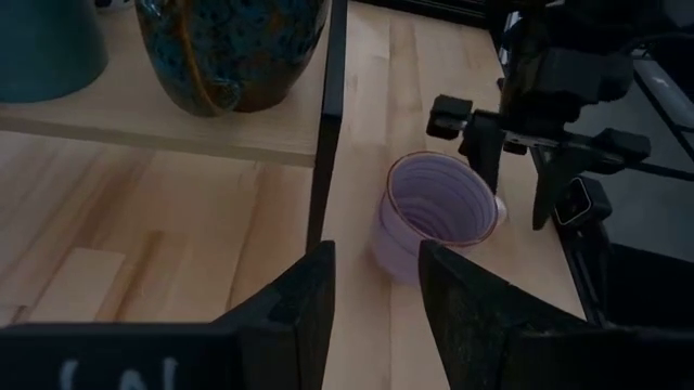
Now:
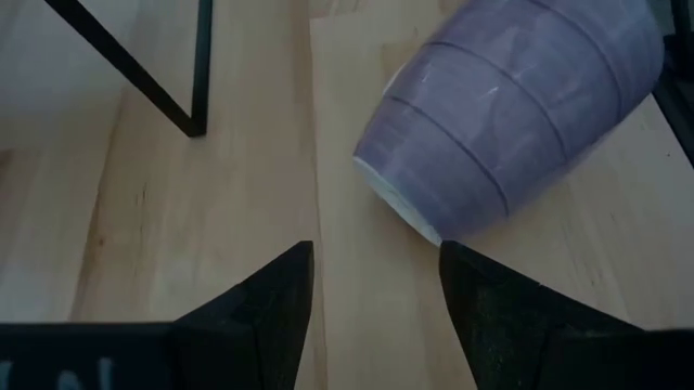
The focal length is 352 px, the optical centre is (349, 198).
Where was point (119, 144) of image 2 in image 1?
[251, 256]
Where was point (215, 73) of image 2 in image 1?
[325, 220]
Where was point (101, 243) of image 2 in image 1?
hidden
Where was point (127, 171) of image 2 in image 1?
[256, 279]
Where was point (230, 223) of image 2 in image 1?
[331, 341]
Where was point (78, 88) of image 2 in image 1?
[221, 199]
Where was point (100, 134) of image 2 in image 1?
[236, 243]
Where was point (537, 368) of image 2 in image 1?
on the gripper
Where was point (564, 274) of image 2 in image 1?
out of view
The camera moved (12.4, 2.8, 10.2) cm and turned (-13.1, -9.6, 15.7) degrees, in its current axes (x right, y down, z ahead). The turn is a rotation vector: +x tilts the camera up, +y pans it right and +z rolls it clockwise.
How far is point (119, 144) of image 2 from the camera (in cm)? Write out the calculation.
In image 1: (251, 256)
Lens distortion: small
With the camera's turn undone = (251, 256) rotated by (13.1, 9.6, -15.7) degrees = (320, 191)
Parallax in x = 320 − 119 = 201 px
Pixels from centre = 320 − 349 = -29 px
Depth = (focal length × move right − pixels from centre × move ahead) / parallax = (352 × 12.4 − (-29) × 10.2) / 201 = (4364.8 − (-295.8)) / 201 = 4660.6 / 201 = 23.2 cm
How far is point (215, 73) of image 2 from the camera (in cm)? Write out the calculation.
In image 1: (325, 220)
Lens distortion: small
With the camera's turn undone = (325, 220) rotated by (13.1, 9.6, -15.7) degrees = (380, 137)
Parallax in x = 380 − 215 = 165 px
Pixels from centre = 380 − 349 = 31 px
Depth = (focal length × move right − pixels from centre × move ahead) / parallax = (352 × 12.4 − 31 × 10.2) / 165 = (4364.8 − 316.2) / 165 = 4048.6 / 165 = 24.5 cm
